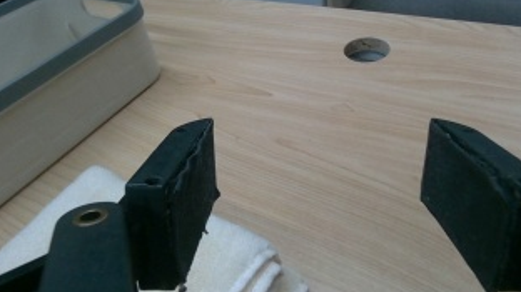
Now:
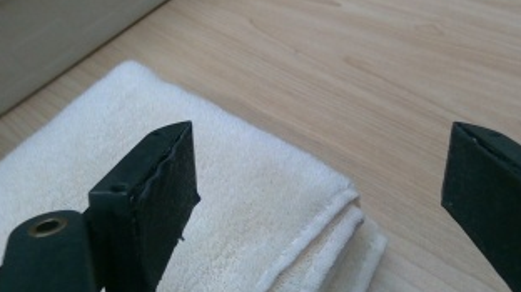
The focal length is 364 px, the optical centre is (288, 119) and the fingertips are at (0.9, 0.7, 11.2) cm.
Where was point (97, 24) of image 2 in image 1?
[66, 132]
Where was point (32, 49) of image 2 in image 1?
[8, 162]
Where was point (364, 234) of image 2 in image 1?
[288, 284]
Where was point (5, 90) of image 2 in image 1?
out of view
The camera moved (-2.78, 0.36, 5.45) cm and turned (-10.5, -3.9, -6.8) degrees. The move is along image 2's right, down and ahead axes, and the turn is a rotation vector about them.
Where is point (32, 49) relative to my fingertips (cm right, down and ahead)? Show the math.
Same point in image 1: (8, 162)
Lens distortion: small, but there's too little parallax to triangulate reliably
Estimated depth ≈ 25.3 cm
Right of the camera ≈ -18.0 cm
Down from the camera ≈ -5.0 cm
Offset = (right, down, depth) - fingertips = (-18.0, -5.0, 25.3) - (0.9, 0.7, 11.2) = (-18.9, -5.7, 14.1) cm
Between the fingers? no
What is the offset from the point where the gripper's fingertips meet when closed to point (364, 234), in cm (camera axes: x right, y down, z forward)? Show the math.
Same point in image 1: (288, 284)
Lens distortion: small
Corrected for the turn = (288, 284) rotated by (10.5, 3.9, 6.8) degrees = (297, 210)
Parallax in x = 297 - 364 = -67 px
Pixels from centre = 297 - 288 = 9 px
Depth = (focal length × move right - pixels from centre × move ahead) / parallax = (364 × (-2.78) - 9 × 5.45) / (-67) = (-1011.92 - 49.05) / (-67) = -1060.97 / (-67) = 15.8 cm
Right of the camera = (x - centre x) × depth / focal length = (364 - 288) × 15.8 / 364 = 3.3 cm
Down from the camera = (y - centre y) × depth / focal length = (234 - 119) × 15.8 / 364 = 5.0 cm
Offset = (right, down, depth) - fingertips = (3.3, 5.0, 15.8) - (0.9, 0.7, 11.2) = (2.4, 4.3, 4.6) cm
Between the fingers? no
